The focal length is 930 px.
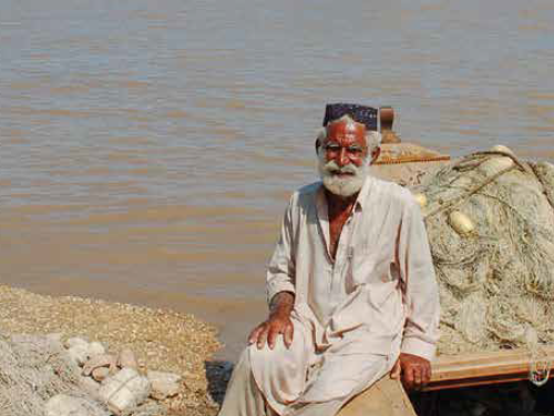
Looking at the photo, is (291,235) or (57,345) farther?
(57,345)

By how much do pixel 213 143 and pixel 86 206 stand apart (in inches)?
118

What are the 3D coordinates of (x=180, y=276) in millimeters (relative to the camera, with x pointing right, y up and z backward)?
(-760, -541, -7368)

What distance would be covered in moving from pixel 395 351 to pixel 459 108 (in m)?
11.0

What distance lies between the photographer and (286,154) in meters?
11.2

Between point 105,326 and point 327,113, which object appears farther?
point 105,326

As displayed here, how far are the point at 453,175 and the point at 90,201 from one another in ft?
18.2

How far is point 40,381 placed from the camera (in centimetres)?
407

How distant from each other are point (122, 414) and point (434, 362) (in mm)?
1640

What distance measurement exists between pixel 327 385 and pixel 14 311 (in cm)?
309

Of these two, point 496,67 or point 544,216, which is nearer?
point 544,216

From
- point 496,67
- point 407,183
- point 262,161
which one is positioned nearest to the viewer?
point 407,183

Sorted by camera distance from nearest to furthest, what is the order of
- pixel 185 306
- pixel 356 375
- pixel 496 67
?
pixel 356 375 → pixel 185 306 → pixel 496 67

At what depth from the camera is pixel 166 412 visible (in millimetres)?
4656

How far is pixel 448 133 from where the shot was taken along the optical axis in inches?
486

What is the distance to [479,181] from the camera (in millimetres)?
4305

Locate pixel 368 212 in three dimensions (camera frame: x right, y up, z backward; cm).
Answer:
(36, -2, -364)

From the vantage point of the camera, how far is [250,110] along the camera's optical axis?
554 inches

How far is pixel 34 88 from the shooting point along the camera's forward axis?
53.0 ft

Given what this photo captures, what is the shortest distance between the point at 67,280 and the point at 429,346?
4312 millimetres

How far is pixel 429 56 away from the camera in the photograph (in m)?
20.8

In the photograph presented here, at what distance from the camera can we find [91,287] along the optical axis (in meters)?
7.20

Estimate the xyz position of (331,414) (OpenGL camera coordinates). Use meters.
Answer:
(0.20, -0.75, -3.38)
